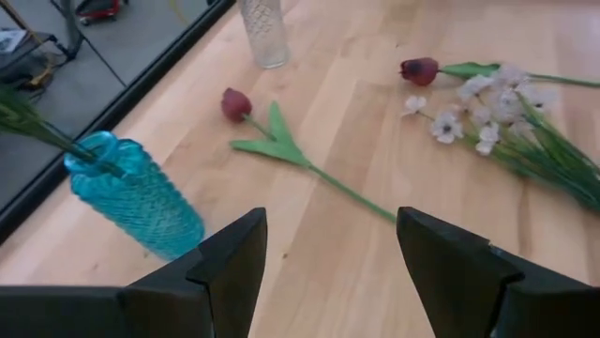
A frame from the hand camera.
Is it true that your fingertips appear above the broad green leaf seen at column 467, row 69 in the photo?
No.
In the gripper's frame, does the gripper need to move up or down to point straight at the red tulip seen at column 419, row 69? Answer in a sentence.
To aim directly at the red tulip seen at column 419, row 69, the end effector must shift, in its own frame, up.
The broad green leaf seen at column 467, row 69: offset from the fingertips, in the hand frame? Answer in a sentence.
Head 18.9 cm to the right, 4.7 cm up and 29.0 cm forward.
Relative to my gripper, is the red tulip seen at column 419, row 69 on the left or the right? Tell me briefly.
Hmm, right.
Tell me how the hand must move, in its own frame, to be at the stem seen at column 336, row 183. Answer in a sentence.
The TCP reaches the stem seen at column 336, row 183 after a tool-frame translation of 2.4 cm to the right, 6.3 cm down and 19.5 cm forward.
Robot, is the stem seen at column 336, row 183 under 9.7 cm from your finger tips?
no
